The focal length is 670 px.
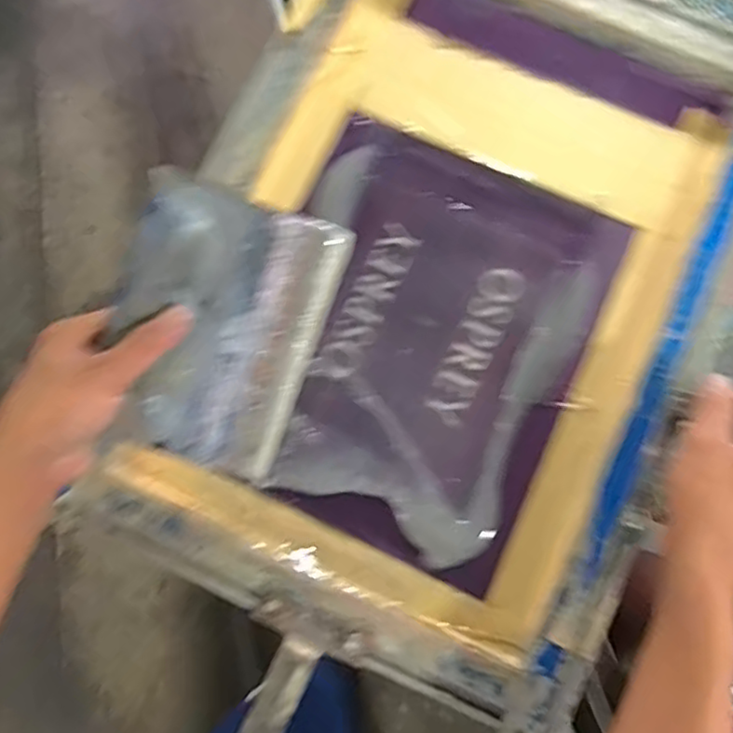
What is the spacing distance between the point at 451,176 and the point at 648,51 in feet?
0.61

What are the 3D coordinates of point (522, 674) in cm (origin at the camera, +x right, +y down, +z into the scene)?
(10.4, 20.3, 43.6)

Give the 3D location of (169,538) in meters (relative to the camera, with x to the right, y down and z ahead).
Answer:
(-0.133, 0.117, 0.470)

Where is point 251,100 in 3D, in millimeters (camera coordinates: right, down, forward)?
(-86, -204, 515)

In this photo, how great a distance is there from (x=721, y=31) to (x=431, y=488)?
1.392ft

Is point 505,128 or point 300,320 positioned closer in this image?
point 300,320

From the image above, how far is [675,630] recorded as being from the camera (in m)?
0.36

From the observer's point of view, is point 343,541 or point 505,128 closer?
point 343,541

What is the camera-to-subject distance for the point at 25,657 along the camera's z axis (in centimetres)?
135.0

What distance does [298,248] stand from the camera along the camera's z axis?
0.42 meters

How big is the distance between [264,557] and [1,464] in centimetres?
17.3

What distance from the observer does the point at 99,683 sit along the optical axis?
1.32m

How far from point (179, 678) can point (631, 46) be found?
1284 millimetres

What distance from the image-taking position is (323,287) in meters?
0.43

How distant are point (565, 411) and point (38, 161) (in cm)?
198.1

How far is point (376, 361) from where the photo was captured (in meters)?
0.50

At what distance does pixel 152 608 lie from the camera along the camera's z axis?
4.475ft

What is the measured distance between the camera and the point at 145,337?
0.41 meters

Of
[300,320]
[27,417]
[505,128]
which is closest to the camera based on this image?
[27,417]

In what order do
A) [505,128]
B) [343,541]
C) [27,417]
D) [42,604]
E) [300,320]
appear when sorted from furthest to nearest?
1. [42,604]
2. [505,128]
3. [343,541]
4. [300,320]
5. [27,417]

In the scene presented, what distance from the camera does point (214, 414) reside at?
437 millimetres

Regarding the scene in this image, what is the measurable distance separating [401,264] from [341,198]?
7.0 cm

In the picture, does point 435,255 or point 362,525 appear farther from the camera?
point 362,525
